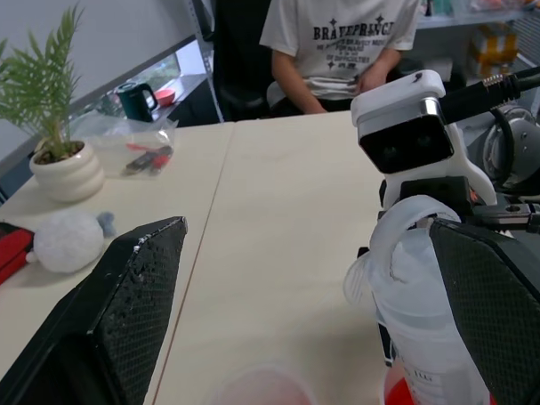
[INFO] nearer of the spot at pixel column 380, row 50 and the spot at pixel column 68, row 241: spot at pixel column 68, row 241
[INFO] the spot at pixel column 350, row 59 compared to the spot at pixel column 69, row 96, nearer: spot at pixel column 69, row 96
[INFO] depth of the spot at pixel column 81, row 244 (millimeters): 416
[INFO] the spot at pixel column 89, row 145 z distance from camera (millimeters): 566
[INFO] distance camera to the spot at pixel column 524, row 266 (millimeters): 67
